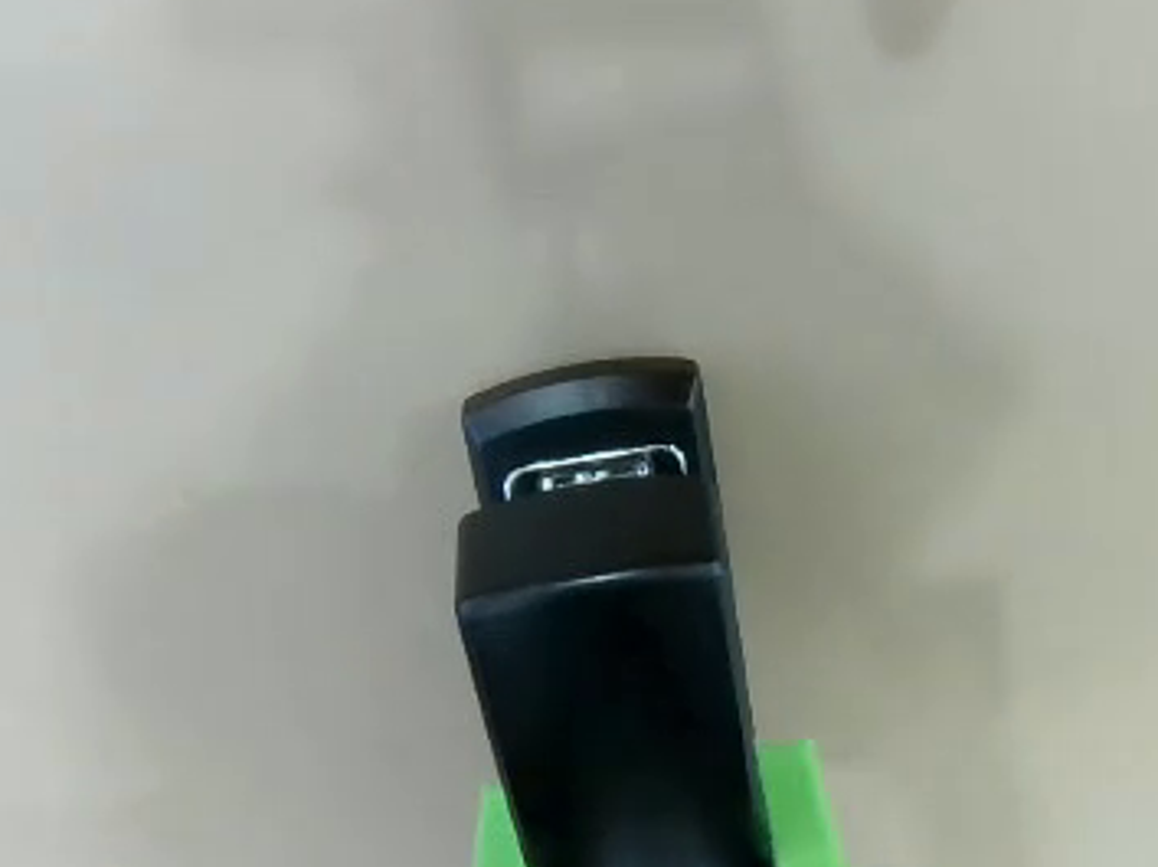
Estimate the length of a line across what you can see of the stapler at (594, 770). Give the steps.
True size ≈ 2.6 cm
Opposite edges: (500, 786), (752, 745)
Apparent size = sqrt((752 - 500)^2 + (786 - 745)^2) = 255 px
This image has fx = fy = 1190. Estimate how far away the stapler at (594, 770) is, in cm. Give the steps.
Depth = focal length * true size / apparent size = 1190 * 2.6 / 255 = 12.1 cm
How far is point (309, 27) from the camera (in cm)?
14.6
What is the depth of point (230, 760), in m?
0.18
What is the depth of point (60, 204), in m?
0.15
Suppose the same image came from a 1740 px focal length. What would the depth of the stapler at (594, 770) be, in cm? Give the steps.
Depth = focal length * true size / apparent size = 1740 * 2.6 / 255 = 17.7 cm
